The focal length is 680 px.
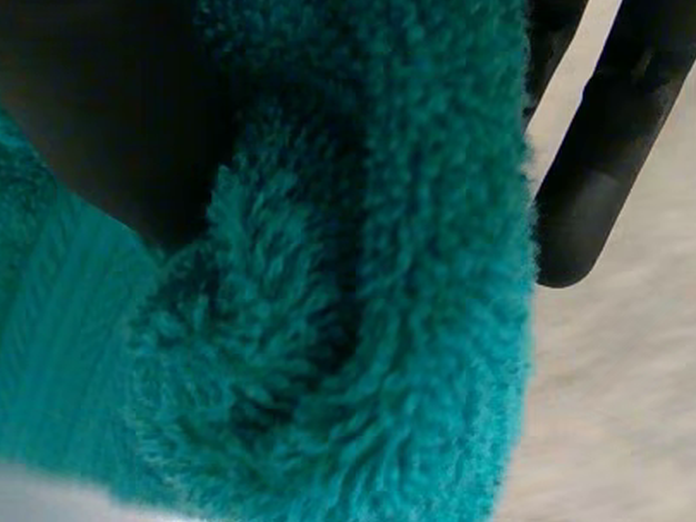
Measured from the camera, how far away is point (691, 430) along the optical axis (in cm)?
51.0

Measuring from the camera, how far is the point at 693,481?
1.648ft

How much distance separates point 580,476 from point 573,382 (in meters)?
0.074

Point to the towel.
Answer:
[323, 291]

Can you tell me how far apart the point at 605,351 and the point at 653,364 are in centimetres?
3.7

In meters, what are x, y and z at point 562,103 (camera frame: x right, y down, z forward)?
(0.191, -0.140, 0.601)

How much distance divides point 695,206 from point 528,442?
0.233 metres

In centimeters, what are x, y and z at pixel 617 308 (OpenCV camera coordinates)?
(21.9, 3.8, 54.8)

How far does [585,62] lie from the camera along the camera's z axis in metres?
0.600

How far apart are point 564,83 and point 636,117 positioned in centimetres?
51.4

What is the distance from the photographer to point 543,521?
53.9 cm

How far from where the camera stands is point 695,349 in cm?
51.9

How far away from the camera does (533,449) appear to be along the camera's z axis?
0.553 metres

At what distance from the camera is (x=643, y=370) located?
1.744ft

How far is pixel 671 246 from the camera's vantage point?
1.776 ft
